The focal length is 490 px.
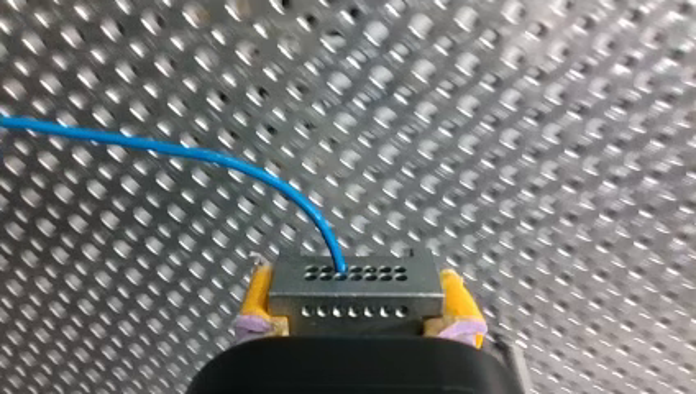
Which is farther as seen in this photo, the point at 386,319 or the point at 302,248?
the point at 302,248

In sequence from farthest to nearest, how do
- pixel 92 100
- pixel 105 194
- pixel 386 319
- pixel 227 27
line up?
pixel 105 194 → pixel 92 100 → pixel 227 27 → pixel 386 319

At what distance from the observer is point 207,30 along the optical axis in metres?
0.23

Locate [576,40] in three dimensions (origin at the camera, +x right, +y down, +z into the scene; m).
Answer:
(0.099, -0.075, 0.217)

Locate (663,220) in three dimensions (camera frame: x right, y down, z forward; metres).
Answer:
(0.163, 0.005, 0.257)

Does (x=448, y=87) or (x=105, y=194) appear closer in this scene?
(x=448, y=87)

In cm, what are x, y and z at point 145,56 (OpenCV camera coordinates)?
(-9.6, -7.2, 23.2)

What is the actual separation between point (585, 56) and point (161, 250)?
0.789 feet

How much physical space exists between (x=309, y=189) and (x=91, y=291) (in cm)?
15.7

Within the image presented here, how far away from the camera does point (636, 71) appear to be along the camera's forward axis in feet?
0.73

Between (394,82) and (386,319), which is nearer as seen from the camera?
(386,319)

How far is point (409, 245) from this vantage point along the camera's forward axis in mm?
274

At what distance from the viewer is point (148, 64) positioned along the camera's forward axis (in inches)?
9.22

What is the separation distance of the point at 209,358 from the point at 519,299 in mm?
200

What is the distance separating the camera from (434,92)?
0.23m

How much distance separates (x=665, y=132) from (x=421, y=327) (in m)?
0.19

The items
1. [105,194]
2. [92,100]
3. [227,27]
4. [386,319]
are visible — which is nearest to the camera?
[386,319]

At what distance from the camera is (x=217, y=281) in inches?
11.64

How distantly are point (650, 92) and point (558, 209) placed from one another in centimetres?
6.8

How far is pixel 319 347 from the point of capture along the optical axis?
80 mm

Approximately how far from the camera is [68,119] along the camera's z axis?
250mm

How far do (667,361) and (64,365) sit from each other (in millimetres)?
390

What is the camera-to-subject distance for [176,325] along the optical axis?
1.028 feet
